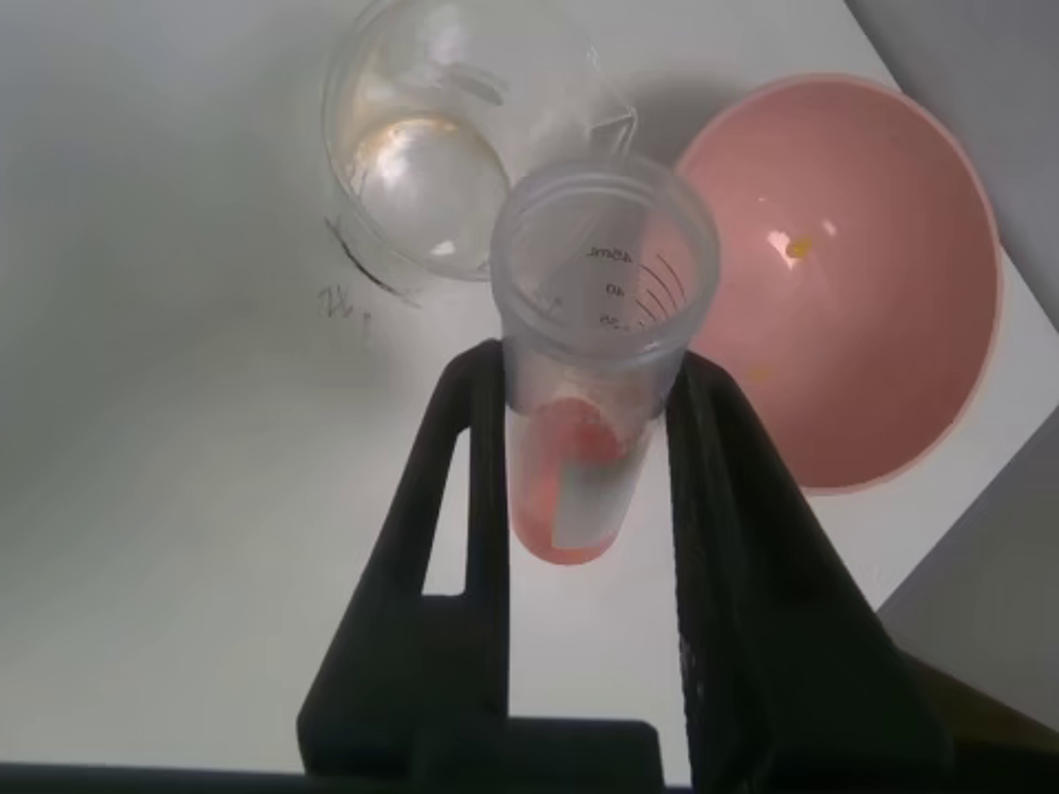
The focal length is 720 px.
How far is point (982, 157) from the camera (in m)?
0.335
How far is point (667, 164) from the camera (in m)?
0.311
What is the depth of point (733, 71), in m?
0.318
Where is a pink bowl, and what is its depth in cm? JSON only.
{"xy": [854, 309], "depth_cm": 31.2}
